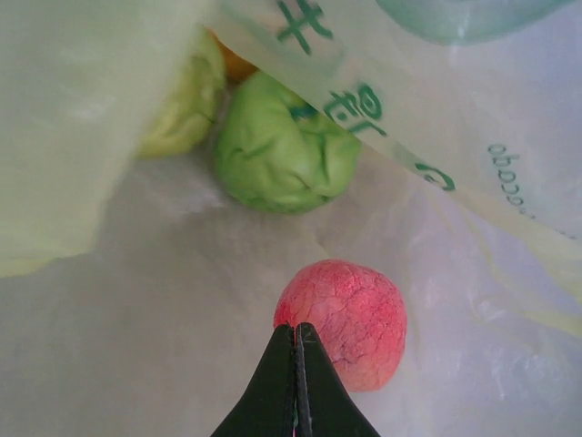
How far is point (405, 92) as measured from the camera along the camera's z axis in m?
0.098

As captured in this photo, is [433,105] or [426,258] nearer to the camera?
[433,105]

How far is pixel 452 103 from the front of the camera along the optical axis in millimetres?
91

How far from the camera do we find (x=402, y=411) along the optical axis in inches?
7.81

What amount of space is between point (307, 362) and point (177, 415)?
0.109m

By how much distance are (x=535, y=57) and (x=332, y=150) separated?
0.267ft

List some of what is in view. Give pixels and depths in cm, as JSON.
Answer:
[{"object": "red fruit", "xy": [350, 323], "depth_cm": 10.7}, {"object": "green fruit", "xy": [282, 146], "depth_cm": 13.9}]

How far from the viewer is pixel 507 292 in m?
0.268

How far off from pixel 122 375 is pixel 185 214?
76 mm

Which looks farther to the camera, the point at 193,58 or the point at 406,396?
the point at 406,396

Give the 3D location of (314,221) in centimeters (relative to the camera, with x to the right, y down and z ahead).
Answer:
(1.4, 0.1, 20.8)

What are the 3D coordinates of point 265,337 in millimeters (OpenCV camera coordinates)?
(-12, 58, 176)

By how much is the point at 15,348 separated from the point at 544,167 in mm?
185

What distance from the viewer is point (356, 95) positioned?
114mm

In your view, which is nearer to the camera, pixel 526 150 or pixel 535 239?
pixel 526 150

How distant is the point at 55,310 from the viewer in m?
0.142

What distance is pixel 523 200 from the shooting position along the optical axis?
0.103m

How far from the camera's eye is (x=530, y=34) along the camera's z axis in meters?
0.072
